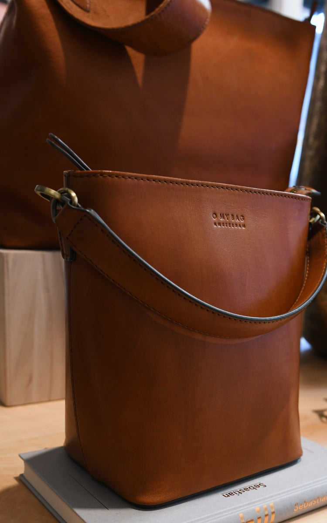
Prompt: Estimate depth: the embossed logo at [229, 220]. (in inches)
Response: 25.9 inches

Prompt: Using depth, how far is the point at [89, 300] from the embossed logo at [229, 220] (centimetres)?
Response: 13.5 centimetres

